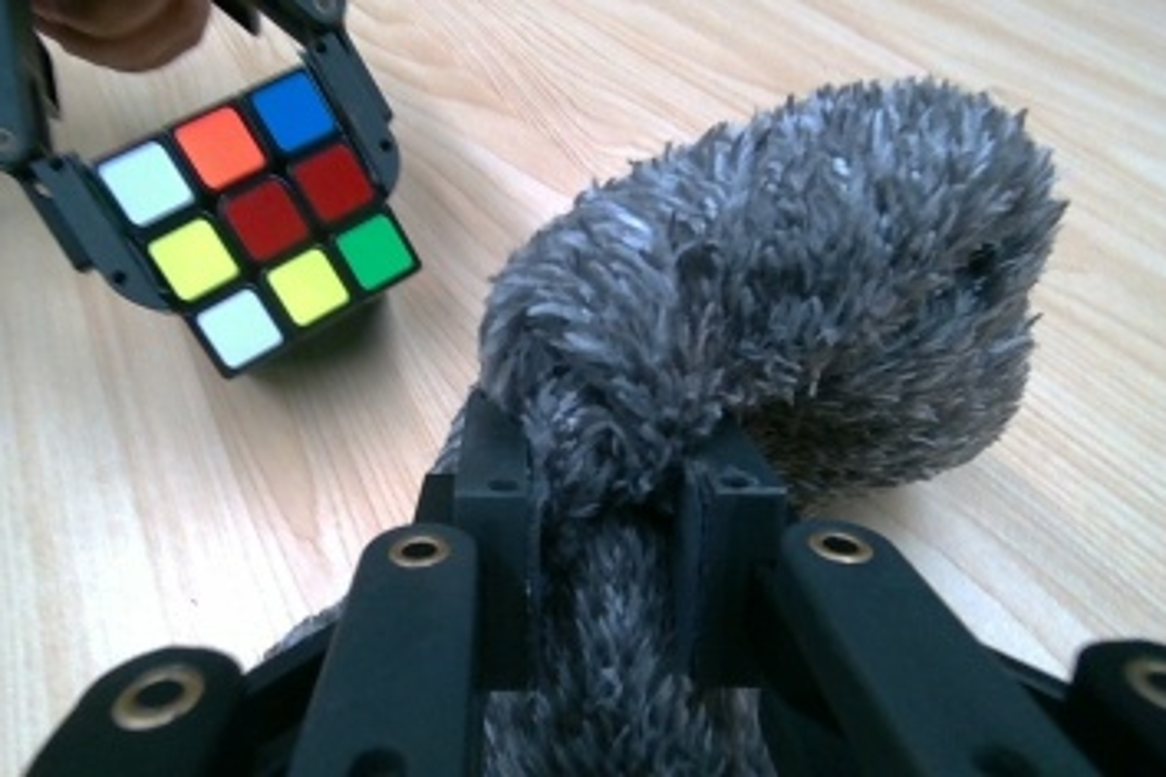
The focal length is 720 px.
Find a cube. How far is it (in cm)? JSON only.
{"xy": [265, 218], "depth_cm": 16.7}
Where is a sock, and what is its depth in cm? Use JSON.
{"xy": [802, 297], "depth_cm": 8.0}
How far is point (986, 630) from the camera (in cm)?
15.5
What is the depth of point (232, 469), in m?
0.197
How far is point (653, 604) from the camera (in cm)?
8.0
